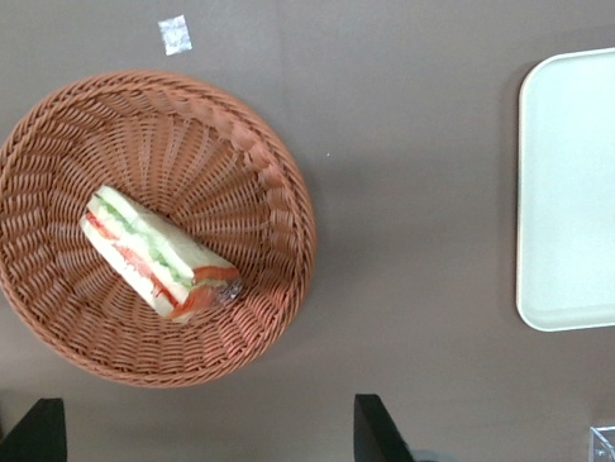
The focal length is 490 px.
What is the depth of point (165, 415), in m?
0.540
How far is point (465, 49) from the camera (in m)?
0.426
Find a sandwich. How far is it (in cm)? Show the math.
Location: (172, 272)
Opposite edges: (84, 214), (215, 303)
Apparent span = √((215 − 84)² + (303 − 214)²) = 158 px
Actual span ≈ 14.0 cm
Depth = focal length × actual span ÷ apparent span = 490 × 14.0 ÷ 158 = 43.4 cm
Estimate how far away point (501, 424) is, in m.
0.523
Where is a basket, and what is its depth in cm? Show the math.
Location: (172, 141)
Opposite edges: (149, 71), (149, 386)
Apparent span = 386 − 71 = 315 px
Actual span ≈ 28.1 cm
Depth = focal length × actual span ÷ apparent span = 490 × 28.1 ÷ 315 = 43.7 cm
